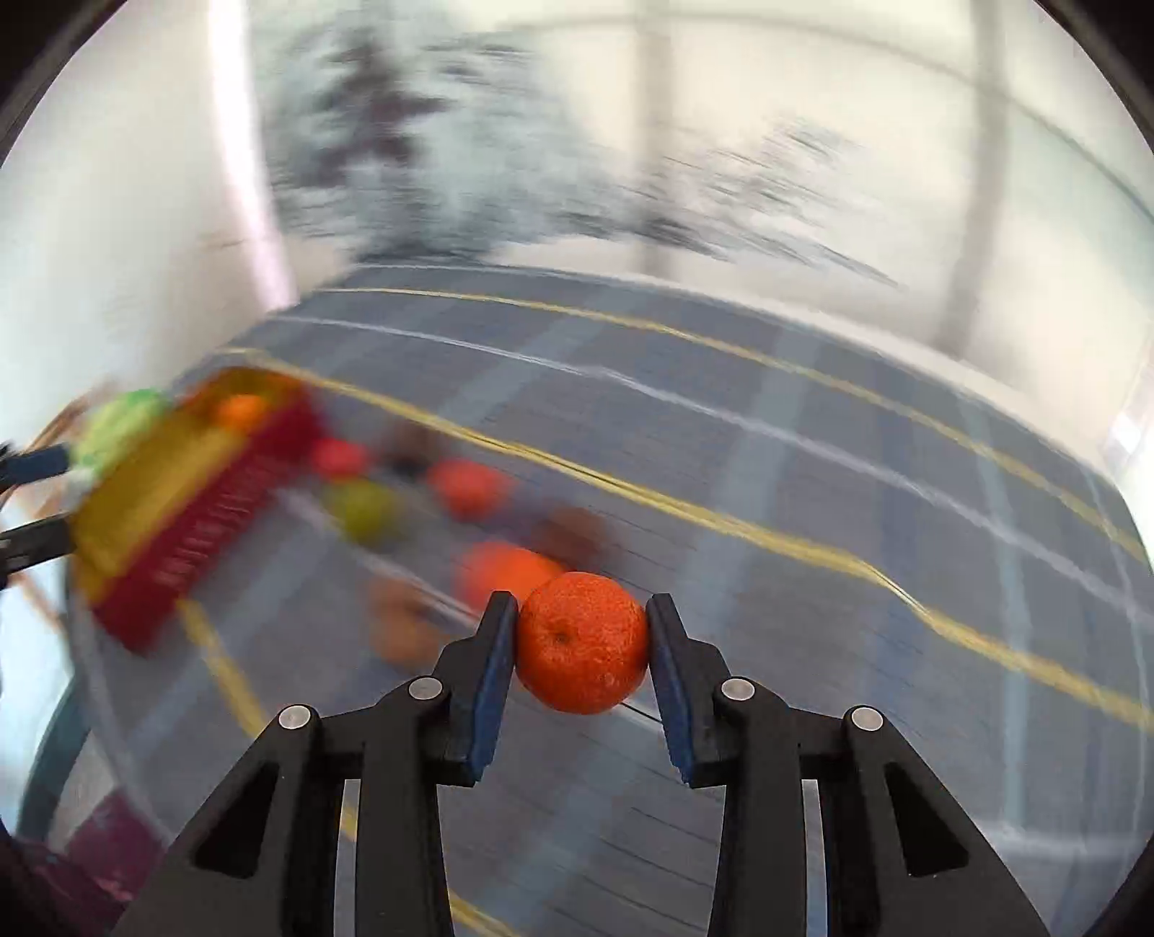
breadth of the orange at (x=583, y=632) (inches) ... 1.2
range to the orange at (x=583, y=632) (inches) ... 3.8
